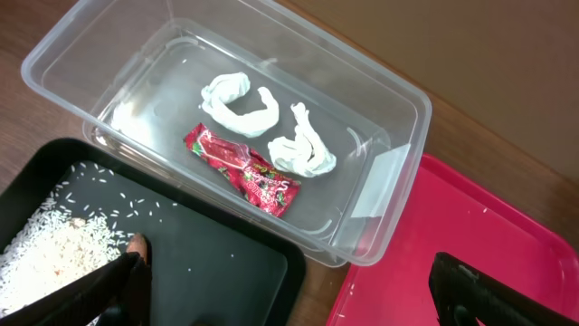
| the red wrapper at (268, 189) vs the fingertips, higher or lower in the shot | higher |
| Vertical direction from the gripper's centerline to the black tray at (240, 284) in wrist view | down |
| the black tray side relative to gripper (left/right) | left |
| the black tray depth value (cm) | 30.5 |
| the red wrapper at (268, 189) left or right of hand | left |
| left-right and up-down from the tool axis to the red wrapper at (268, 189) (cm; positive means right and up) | [-2.3, -9.5] |
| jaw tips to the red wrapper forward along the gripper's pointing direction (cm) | 20.6 |
